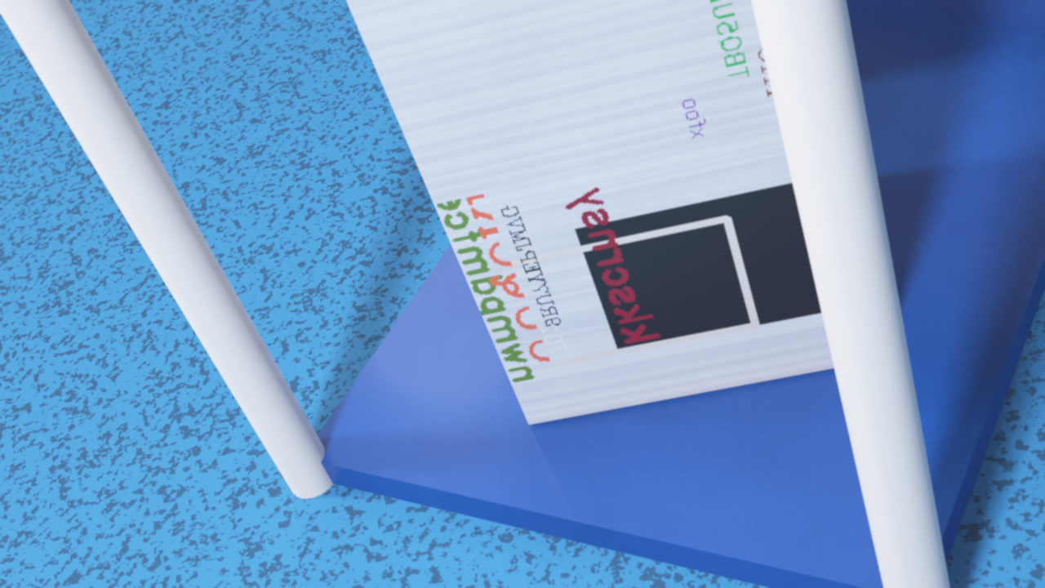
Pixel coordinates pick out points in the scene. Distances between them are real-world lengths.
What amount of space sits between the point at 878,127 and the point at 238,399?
0.585 ft

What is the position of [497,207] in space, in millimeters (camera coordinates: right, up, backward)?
(-5, 18, -311)

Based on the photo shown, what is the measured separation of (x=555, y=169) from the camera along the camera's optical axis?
0.30m

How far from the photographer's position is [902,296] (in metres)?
0.35

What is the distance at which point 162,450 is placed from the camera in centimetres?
40.0

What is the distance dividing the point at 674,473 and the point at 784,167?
0.07m

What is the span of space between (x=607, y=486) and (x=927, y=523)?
0.09m

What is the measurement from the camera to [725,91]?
0.29 metres

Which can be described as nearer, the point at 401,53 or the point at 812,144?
the point at 812,144

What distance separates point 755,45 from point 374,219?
186 millimetres

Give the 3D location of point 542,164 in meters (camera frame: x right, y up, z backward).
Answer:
(0.004, 0.026, -0.304)

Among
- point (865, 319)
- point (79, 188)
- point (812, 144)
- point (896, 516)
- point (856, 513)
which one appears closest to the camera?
point (812, 144)

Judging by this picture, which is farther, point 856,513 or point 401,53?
point 856,513

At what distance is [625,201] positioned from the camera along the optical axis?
0.31 m

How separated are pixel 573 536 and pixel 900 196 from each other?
120 mm

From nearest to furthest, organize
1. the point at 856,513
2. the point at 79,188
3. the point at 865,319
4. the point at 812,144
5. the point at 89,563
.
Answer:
the point at 812,144, the point at 865,319, the point at 856,513, the point at 89,563, the point at 79,188

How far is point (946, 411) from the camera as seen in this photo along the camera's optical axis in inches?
12.75

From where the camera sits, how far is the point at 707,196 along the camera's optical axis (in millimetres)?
308

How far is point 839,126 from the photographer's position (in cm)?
21.0

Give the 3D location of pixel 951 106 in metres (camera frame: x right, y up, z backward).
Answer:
(0.111, 0.049, -0.395)

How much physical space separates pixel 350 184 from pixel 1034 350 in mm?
212

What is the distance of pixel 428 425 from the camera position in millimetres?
366
